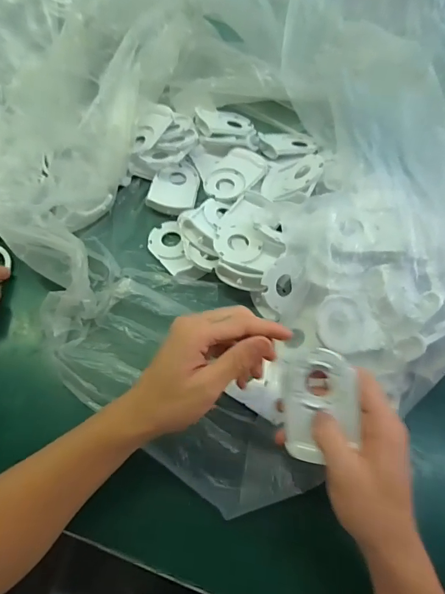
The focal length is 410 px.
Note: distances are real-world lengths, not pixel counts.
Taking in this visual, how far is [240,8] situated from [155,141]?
255 mm

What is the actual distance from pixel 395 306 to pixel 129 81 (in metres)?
0.399

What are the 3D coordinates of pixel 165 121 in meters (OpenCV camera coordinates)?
(-0.076, -0.231, 0.543)

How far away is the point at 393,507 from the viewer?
0.273 m

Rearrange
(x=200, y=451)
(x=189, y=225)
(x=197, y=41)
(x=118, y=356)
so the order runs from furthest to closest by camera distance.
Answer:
1. (x=197, y=41)
2. (x=189, y=225)
3. (x=118, y=356)
4. (x=200, y=451)

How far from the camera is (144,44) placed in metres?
0.513

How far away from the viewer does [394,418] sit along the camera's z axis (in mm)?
287

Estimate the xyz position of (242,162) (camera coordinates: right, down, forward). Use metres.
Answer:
(0.025, -0.174, 0.534)

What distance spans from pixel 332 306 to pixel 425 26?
455 millimetres

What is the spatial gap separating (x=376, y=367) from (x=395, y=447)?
0.392 ft

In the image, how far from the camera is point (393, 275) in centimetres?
37.9

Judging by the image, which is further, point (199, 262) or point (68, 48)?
point (68, 48)

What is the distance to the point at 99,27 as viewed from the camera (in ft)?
1.911

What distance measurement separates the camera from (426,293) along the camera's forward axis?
36.4 centimetres

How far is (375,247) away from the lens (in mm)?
392

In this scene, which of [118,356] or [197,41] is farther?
[197,41]

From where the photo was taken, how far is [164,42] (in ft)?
1.723

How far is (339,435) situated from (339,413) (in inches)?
0.85

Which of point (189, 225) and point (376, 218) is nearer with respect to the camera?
point (376, 218)

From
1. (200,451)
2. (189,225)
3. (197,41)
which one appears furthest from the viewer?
(197,41)

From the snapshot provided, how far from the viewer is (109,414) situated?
31.5cm

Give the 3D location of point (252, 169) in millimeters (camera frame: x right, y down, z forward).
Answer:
(39, -164, 529)

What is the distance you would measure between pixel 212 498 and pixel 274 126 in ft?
1.632
